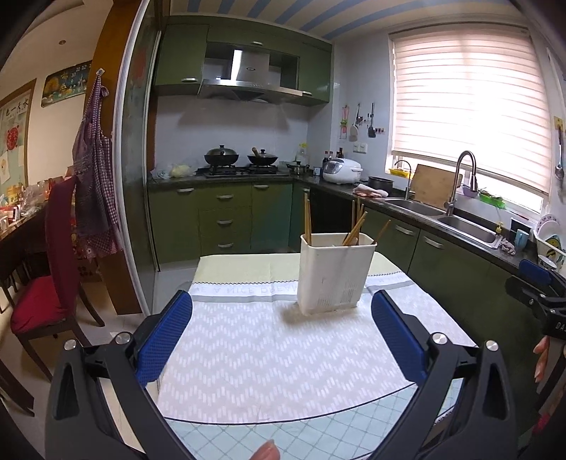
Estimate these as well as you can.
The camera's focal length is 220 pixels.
1. How much distance lies between the spot at (210, 144) and the white utensil holder seen at (335, 273), point to point in m? Digits only.
2.09
2. Out of the table seen at (283, 357) and the white utensil holder seen at (335, 273), which is closer in?
table
3. Along the viewing direction, how far away is the spot at (210, 144) in m? Digits only.
2.04
4. whats closer to the camera the spot at (310, 187) or the spot at (330, 153)
spot at (310, 187)
5. Checking: how far is the table seen at (283, 357) from the spot at (379, 168) in m? Digits only.
1.82
